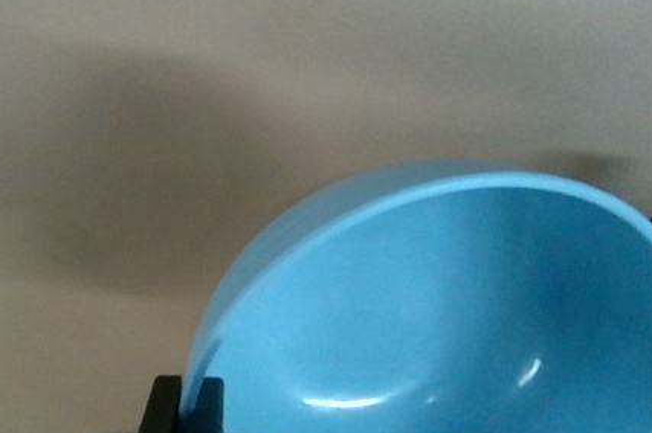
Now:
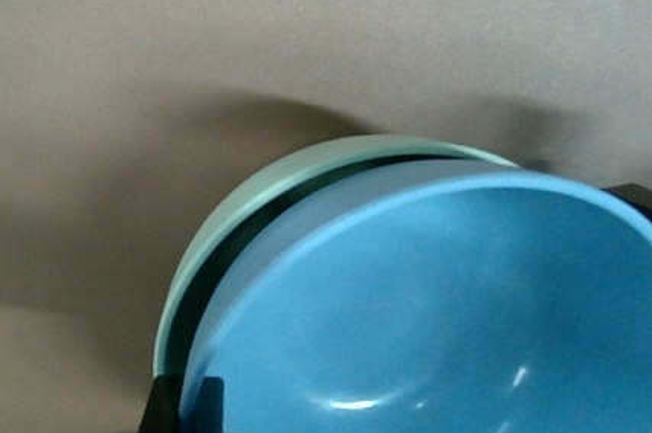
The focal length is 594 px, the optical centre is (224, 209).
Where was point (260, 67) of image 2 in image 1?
[395, 155]
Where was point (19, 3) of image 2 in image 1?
[257, 131]
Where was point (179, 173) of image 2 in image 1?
hidden
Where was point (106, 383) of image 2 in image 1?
hidden
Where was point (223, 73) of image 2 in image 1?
[372, 160]
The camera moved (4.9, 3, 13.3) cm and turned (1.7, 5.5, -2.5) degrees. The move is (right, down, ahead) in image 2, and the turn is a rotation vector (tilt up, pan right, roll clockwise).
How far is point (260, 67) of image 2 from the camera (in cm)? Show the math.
In image 1: (395, 155)
Lens distortion: small
Without the rotation = (395, 155) rotated by (-1.7, -5.5, 2.5) degrees = (336, 180)
Disparity in y = 180 - 67 = 113 px
Pixels from centre = 180 - 209 = -29 px
Depth = (focal length · move down - pixels from centre · move ahead) / disparity = (594 · 3 - (-29) · 13.3) / 113 = (1782 - (-385.7)) / 113 = 2167.7 / 113 = 19.2 cm
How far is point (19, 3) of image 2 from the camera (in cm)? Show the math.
In image 1: (257, 131)
Lens distortion: small
Without the rotation = (257, 131) rotated by (-1.7, -5.5, 2.5) degrees = (203, 149)
Disparity in x = 203 - 19 = 184 px
Pixels from centre = 203 - 224 = -21 px
Depth = (focal length · move right - pixels from centre · move ahead) / disparity = (594 · 4.9 - (-21) · 13.3) / 184 = (2910.6 - (-279.3)) / 184 = 3189.9 / 184 = 17.3 cm
